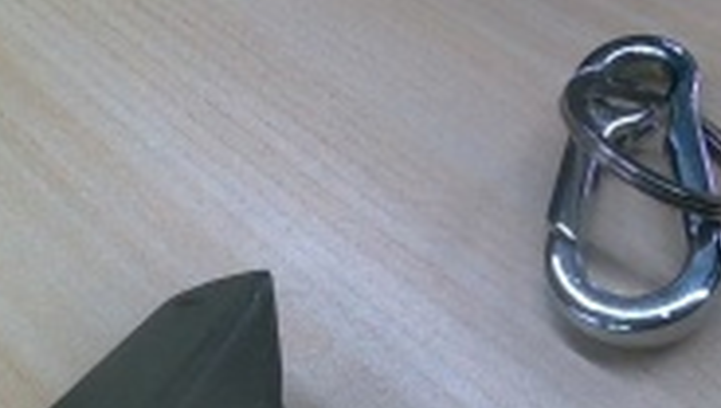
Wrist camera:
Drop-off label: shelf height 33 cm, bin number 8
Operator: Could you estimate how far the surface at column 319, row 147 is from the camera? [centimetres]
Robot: The surface at column 319, row 147 sits about 13.0 centimeters away.
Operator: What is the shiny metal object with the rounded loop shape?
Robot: It is a silver carabiner clip.
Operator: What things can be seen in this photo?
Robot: A carabiner, a metal ring, a dark pointed object and a wood-grain surface
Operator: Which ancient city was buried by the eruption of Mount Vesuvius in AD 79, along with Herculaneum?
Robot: Pompeii
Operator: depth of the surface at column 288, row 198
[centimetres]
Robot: Its depth is about 12.6 centimeters.
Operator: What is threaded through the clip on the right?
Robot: A metal ring
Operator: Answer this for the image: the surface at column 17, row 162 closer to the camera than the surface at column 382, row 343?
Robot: No
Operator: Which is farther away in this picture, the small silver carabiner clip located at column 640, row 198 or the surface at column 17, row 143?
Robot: The surface at column 17, row 143 is the more distant one.
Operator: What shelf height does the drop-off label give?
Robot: 33 cm
